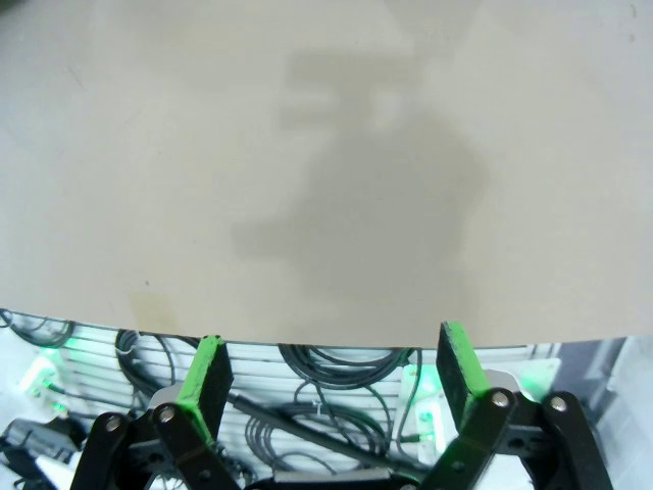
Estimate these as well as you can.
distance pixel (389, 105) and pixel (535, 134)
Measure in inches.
3.9
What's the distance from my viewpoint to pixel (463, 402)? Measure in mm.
99
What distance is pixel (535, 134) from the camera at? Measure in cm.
20.9
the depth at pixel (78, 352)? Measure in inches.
20.8
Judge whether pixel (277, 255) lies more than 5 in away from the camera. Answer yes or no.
yes
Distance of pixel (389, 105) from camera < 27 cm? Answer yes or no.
yes
